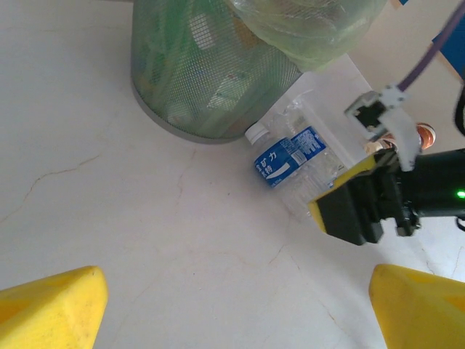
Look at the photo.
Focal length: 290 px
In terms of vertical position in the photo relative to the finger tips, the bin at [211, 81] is further up.
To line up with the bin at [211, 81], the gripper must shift left.
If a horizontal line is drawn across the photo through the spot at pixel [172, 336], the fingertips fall above it.
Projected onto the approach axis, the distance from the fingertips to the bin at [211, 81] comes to 24.3cm.
